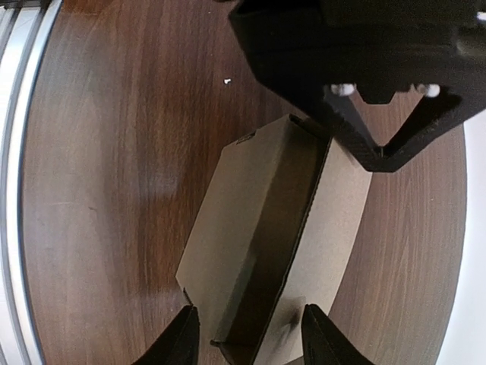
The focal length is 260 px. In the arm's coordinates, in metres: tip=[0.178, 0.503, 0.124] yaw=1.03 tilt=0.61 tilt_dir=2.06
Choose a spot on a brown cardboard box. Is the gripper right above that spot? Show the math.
Brown cardboard box: at (267, 252)
Spot straight below the gripper: (246, 314)
Gap right in the picture ≈ 0.010 m
Gap up in the picture ≈ 0.027 m
Picture right, in the arm's axes = (cos(yaw), sin(yaw)) = (cos(1.03), sin(1.03)) = (0.515, 0.857)
Picture up, in the arm's axes = (-sin(yaw), cos(yaw)) = (-0.857, 0.515)
Move = gap right × picture right + gap up × picture up = 0.010 × (0.515, 0.857) + 0.027 × (-0.857, 0.515) = (-0.018, 0.022) m
Target = tip + move = (0.178, 0.503) + (-0.018, 0.022) = (0.160, 0.525) m
Distance to move = √((-0.018)² + 0.022²) = 0.028 m
Lined up (within 0.02 m)? 0.028 ≥ 0.02, so no
